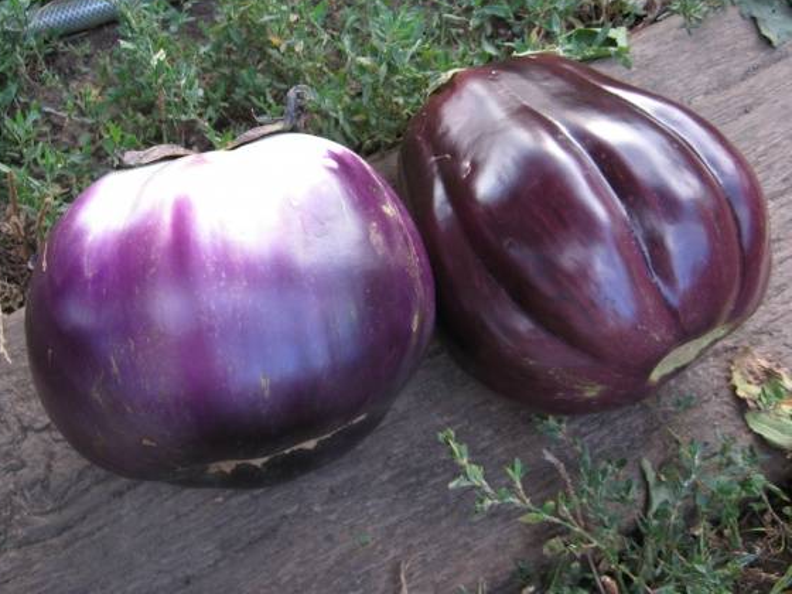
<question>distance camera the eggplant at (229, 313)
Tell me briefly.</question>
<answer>Approximately 18.6 inches.</answer>
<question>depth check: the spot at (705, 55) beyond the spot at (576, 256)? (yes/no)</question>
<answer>yes</answer>
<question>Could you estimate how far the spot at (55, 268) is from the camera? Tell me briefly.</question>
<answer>19.8 inches or so.</answer>
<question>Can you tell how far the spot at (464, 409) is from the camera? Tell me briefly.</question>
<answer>23.3 inches from the camera.</answer>
